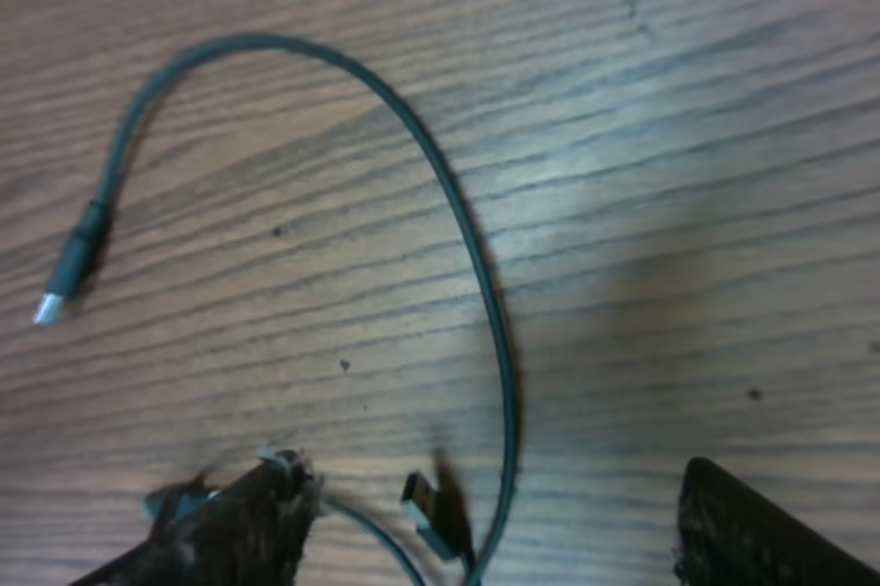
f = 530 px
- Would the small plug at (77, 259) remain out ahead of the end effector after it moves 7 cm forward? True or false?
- true
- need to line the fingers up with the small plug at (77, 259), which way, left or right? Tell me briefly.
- To reach the small plug at (77, 259), the hand has to go left.
